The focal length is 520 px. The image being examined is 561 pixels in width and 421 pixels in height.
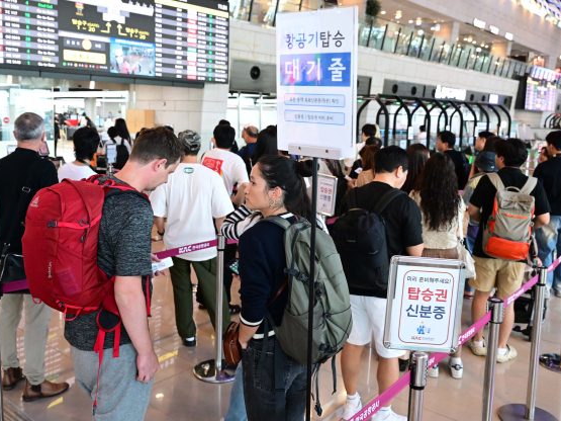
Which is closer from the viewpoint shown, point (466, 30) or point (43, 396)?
point (43, 396)

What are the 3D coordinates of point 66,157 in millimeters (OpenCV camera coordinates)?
(-4701, -1164, 11355)

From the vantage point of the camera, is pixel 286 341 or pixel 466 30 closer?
pixel 286 341

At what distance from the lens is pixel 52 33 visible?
7746mm

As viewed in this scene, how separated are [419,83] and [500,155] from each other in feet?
48.1

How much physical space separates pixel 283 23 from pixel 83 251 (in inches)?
43.7

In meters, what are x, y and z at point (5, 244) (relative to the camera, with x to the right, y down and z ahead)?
(-1.73, 0.21, 3.27)

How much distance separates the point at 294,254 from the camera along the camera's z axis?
203 centimetres

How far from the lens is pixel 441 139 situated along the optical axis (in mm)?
6556

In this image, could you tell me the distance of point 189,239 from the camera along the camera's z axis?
400cm

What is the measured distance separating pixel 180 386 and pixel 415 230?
2.03 m

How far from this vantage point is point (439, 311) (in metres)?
1.87

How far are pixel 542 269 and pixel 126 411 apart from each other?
2653 mm

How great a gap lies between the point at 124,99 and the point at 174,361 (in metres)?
7.58

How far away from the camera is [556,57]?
33933 millimetres

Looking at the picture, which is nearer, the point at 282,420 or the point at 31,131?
the point at 282,420

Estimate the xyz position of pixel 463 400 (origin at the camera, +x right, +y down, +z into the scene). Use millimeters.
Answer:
(1291, 1337, 3625)

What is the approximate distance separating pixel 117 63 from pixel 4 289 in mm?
6514

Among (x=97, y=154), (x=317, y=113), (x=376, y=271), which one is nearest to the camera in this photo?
(x=317, y=113)

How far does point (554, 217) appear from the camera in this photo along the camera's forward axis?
5470 millimetres

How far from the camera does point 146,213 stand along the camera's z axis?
192 centimetres

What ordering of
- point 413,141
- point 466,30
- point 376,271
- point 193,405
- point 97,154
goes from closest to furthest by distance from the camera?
point 376,271 < point 193,405 < point 97,154 < point 413,141 < point 466,30

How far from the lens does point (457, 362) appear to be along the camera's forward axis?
12.9ft
